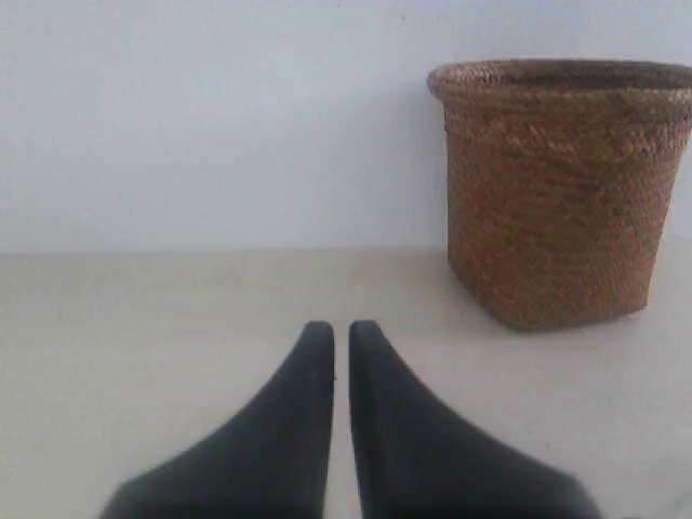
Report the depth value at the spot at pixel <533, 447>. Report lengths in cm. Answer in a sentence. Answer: Its depth is about 39.2cm.
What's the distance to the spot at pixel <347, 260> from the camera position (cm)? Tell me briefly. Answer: About 67.5cm.
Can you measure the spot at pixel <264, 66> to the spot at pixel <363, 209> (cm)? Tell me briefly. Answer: About 21.3cm, straight-line.
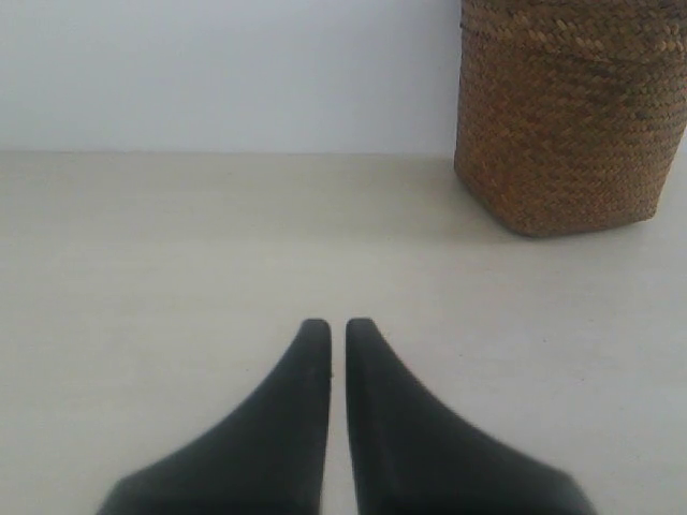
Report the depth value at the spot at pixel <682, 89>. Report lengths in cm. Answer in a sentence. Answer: Its depth is about 44.0cm.
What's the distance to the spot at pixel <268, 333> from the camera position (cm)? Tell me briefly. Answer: About 39.8cm.
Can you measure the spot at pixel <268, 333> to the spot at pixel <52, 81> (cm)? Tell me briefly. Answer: About 44.7cm, straight-line.
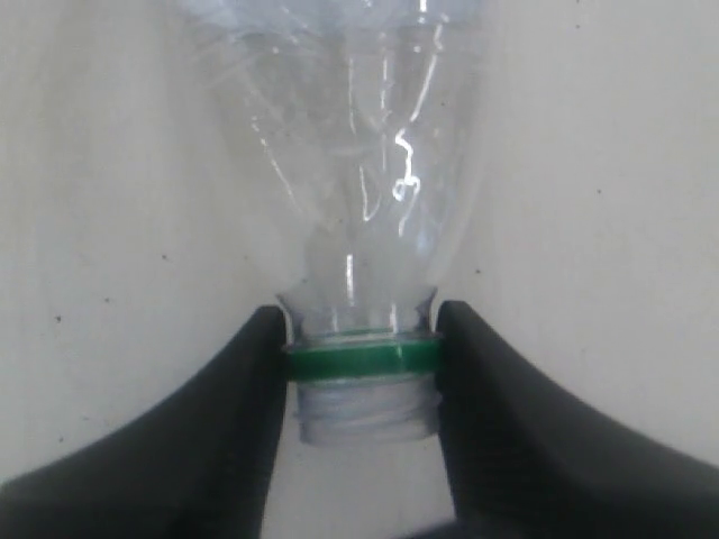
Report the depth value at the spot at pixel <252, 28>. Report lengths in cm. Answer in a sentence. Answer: Its depth is about 14.5cm.
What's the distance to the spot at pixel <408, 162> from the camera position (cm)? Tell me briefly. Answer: About 14.1cm.
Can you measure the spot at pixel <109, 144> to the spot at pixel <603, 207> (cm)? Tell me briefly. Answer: About 13.1cm, straight-line.
